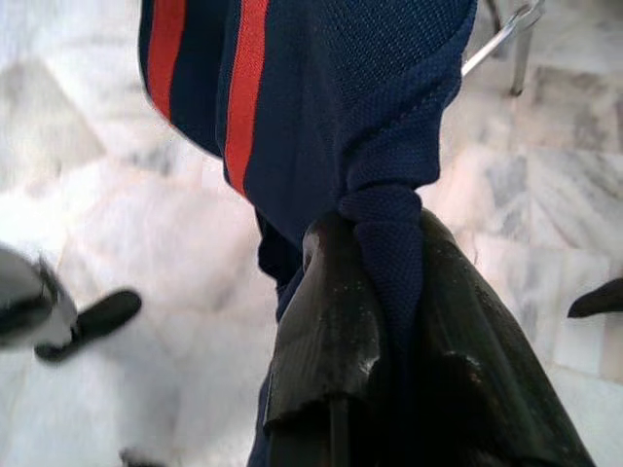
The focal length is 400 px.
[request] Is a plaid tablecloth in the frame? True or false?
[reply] False.
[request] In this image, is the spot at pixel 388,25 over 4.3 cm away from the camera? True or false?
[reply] True.
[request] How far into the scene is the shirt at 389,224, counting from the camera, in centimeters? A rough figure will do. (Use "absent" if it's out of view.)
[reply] 7 cm.
